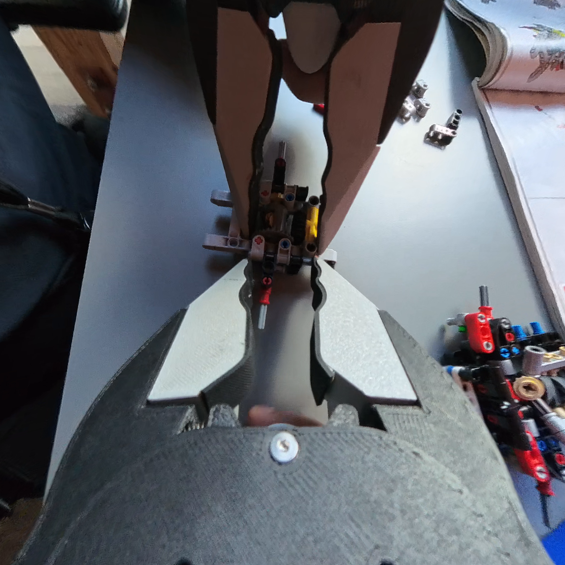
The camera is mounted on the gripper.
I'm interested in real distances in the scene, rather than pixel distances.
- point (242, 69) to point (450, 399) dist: 0.146 metres.
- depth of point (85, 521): 0.040 metres.
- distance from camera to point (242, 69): 0.105 metres.
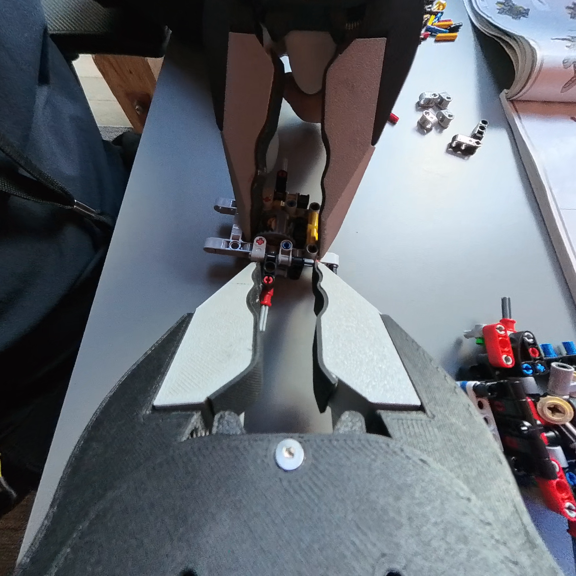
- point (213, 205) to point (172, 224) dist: 0.034 metres.
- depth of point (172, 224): 0.179 metres.
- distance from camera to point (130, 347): 0.150 metres.
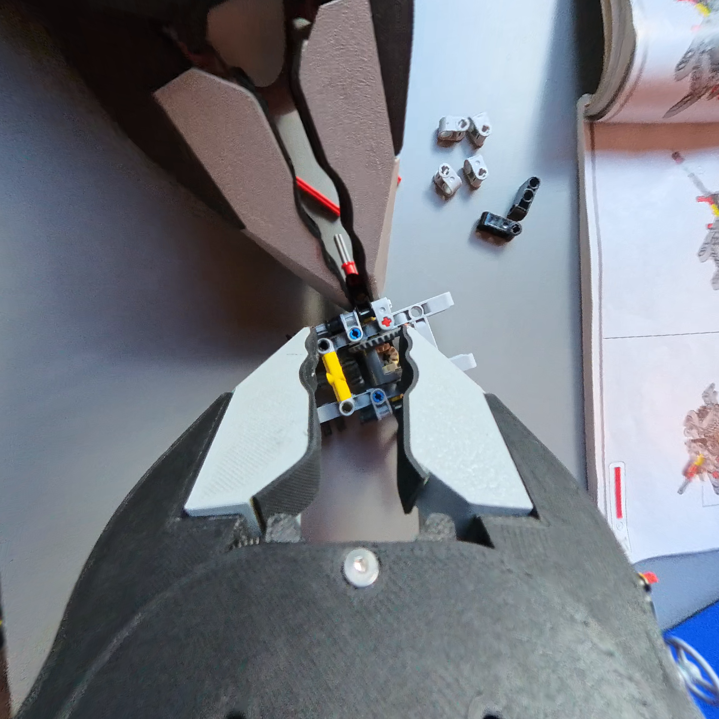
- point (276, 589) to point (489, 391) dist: 0.158 metres.
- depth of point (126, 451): 0.161 metres.
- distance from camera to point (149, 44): 0.078 metres.
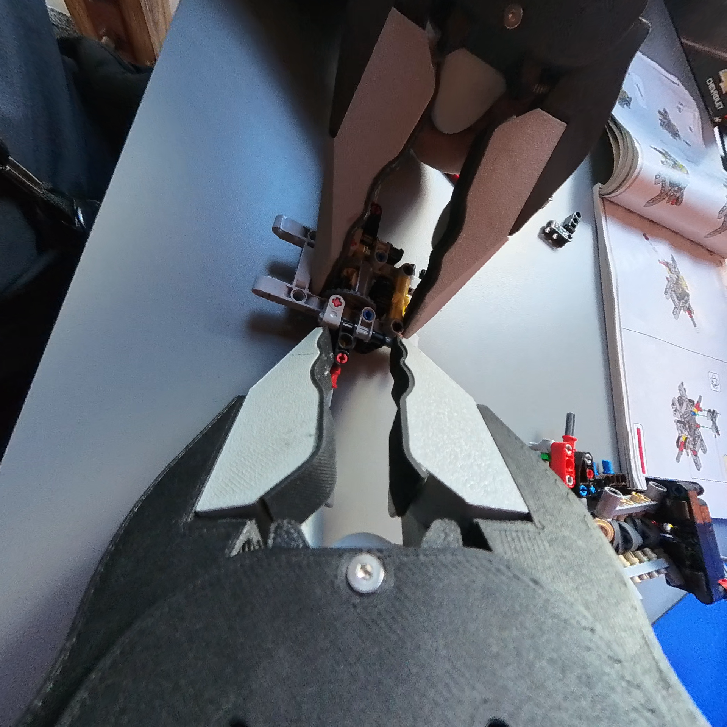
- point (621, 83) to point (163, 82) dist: 0.208 metres.
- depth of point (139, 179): 0.146 metres.
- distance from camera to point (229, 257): 0.153 metres.
